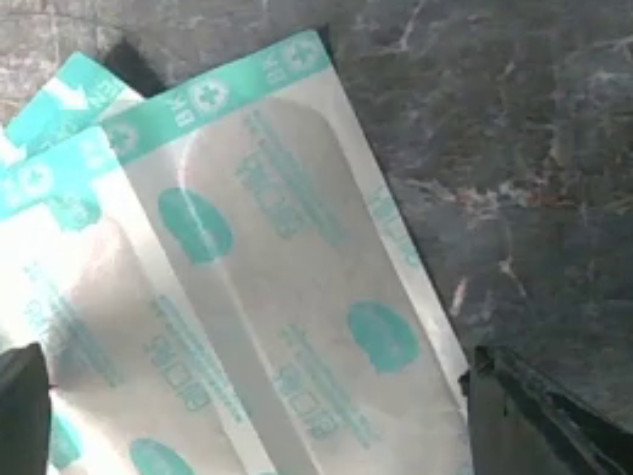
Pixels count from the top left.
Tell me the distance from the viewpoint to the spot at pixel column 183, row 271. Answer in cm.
14.9 cm.

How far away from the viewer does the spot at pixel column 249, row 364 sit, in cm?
15.1 cm.

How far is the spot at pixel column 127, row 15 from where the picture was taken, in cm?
14.6 cm.

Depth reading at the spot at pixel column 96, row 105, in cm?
14.6 cm.

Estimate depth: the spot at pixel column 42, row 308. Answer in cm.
15.3 cm.

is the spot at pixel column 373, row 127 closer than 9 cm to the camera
No.

